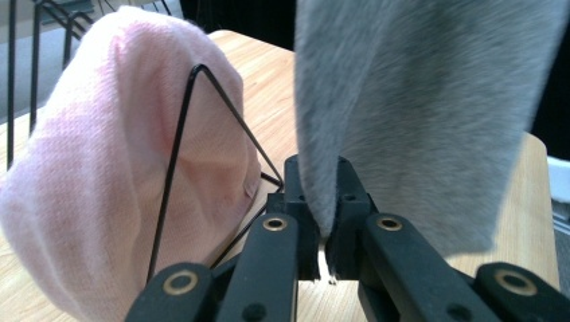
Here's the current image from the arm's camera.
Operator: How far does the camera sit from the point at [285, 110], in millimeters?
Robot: 418 millimeters
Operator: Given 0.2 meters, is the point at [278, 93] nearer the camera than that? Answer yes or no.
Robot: No
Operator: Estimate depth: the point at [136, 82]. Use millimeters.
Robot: 113 millimeters
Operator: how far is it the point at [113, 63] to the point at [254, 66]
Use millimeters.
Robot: 425 millimeters
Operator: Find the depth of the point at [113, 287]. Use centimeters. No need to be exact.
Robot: 13 centimeters
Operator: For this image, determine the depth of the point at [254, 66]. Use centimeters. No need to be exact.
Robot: 50 centimeters
